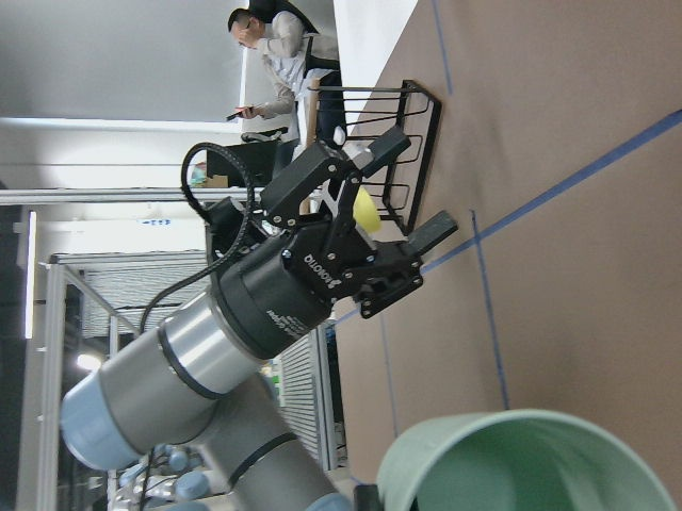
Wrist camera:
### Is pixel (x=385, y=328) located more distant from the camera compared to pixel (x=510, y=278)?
yep

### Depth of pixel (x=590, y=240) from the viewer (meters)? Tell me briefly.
Looks like 0.441 metres.

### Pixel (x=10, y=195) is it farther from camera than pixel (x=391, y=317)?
yep

